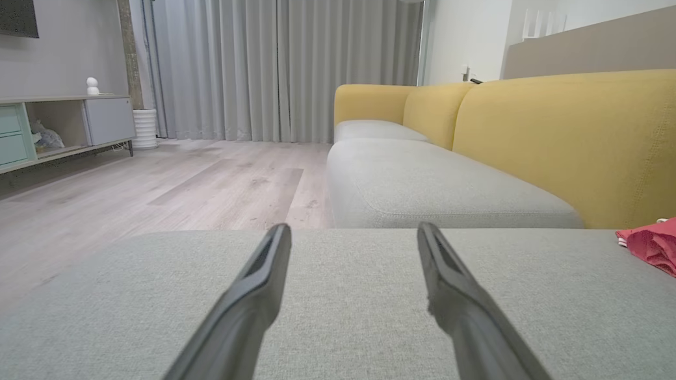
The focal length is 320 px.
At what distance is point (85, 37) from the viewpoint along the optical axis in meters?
2.67

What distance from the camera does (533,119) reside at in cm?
102.3

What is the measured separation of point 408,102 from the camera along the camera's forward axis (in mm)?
2712

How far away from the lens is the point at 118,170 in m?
2.29

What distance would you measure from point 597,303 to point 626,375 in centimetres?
9.1

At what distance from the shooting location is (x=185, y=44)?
11.767 ft

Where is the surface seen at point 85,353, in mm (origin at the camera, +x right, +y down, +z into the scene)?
(-200, 130, 244)

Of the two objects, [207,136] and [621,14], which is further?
[207,136]

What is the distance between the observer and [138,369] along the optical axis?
22.8cm

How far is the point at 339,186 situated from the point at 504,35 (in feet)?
4.84

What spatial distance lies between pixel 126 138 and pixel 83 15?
3.511ft

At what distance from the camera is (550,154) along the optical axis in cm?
92.3

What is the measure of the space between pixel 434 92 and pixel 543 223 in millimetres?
1565

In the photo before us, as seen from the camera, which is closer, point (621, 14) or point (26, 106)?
point (621, 14)

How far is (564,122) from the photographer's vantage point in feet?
2.88

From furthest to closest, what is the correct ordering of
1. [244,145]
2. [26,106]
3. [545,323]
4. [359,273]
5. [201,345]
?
[244,145] > [26,106] > [359,273] > [545,323] > [201,345]

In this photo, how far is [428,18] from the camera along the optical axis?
333.6 cm

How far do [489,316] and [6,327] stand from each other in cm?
41.3

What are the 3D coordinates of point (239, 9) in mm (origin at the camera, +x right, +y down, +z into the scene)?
(-1048, -1931, 3490)

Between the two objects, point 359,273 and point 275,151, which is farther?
point 275,151

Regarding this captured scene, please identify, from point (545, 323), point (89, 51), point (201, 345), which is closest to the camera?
point (201, 345)

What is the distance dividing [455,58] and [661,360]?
2689 mm

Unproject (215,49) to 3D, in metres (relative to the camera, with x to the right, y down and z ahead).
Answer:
(-1.346, -1.554, 3.599)
